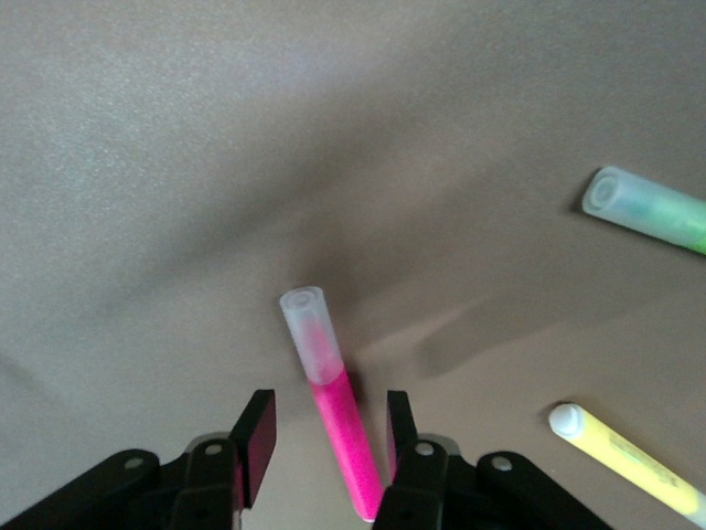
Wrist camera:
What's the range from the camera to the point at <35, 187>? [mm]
137 millimetres
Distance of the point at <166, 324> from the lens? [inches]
6 inches
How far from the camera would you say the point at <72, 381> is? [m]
0.18 metres
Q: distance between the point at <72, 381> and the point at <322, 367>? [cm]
11 centimetres
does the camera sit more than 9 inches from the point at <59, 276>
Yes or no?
no
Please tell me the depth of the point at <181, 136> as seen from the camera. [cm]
13 centimetres
